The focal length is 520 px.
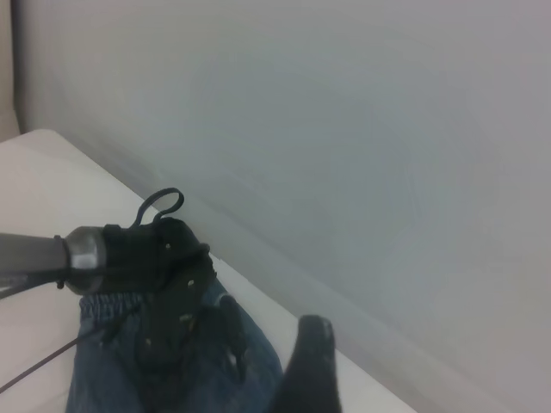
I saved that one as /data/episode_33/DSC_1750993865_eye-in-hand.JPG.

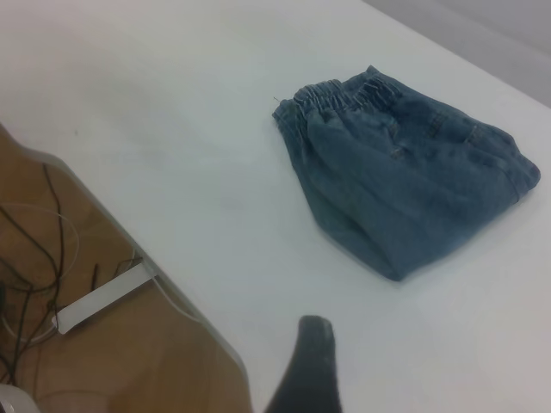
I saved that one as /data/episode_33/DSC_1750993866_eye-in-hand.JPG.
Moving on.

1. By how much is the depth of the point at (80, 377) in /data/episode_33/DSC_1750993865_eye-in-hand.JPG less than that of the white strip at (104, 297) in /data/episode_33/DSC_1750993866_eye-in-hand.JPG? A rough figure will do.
673 mm
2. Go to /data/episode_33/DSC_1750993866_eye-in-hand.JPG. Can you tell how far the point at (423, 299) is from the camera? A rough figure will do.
513 mm
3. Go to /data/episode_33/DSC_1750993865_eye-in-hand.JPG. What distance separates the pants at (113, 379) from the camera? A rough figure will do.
669 mm
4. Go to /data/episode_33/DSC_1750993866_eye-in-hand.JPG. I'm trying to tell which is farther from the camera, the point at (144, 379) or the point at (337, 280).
the point at (144, 379)
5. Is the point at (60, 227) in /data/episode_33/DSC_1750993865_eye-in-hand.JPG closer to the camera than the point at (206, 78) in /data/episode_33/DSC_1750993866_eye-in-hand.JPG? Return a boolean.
false
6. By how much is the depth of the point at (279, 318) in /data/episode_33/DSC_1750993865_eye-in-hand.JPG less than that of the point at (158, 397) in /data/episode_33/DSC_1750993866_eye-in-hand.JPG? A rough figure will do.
391 mm
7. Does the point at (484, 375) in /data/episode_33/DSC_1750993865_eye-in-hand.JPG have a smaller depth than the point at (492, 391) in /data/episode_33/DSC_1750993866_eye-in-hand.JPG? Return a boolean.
false
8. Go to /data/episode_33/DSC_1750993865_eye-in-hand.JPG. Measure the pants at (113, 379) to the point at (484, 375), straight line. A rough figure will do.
497 mm
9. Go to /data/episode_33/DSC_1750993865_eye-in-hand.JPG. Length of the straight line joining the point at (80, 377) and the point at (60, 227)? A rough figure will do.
279 mm
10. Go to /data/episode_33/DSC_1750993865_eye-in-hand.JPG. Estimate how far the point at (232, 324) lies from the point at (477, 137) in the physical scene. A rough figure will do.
412 mm
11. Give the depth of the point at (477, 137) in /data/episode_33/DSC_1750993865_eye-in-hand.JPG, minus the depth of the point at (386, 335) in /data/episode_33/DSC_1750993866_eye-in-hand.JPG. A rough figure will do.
89 mm
